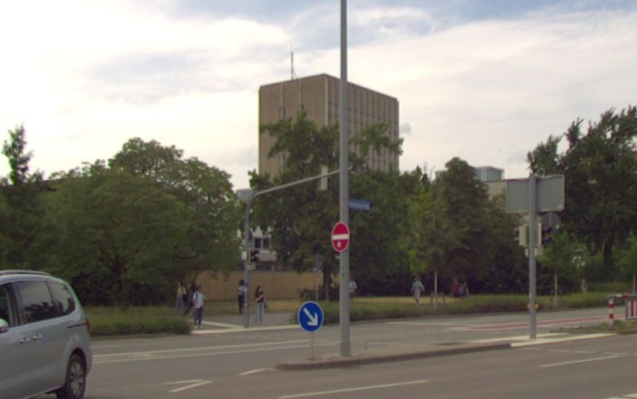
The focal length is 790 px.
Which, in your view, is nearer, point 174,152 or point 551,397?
point 551,397

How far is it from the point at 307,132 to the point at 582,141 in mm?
40552

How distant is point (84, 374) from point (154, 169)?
90.7 ft

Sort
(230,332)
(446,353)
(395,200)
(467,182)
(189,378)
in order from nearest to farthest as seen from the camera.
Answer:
(189,378) < (446,353) < (230,332) < (395,200) < (467,182)

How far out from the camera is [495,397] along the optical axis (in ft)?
33.8

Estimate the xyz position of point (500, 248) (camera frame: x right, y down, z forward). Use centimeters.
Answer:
(1778, 464, 7634)

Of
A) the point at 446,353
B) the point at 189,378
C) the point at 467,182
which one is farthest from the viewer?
the point at 467,182

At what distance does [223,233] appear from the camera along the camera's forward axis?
117 ft

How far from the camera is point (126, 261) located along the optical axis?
129 ft

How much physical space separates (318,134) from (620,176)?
4017 centimetres

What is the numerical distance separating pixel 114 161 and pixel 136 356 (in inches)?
771

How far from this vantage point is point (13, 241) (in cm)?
2534

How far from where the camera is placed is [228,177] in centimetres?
3607

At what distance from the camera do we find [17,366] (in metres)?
8.76

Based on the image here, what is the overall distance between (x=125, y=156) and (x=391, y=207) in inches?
693

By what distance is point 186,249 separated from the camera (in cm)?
4055

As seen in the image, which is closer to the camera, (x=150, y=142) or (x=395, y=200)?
(x=150, y=142)

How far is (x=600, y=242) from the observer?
260 ft

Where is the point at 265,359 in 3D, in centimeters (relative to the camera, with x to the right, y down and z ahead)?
(-118, 352, 1757)

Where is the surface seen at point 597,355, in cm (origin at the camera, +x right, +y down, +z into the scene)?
(590, 320, 1633)

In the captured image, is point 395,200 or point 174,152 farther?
point 395,200

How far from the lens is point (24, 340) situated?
892 centimetres

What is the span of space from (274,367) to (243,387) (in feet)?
11.9
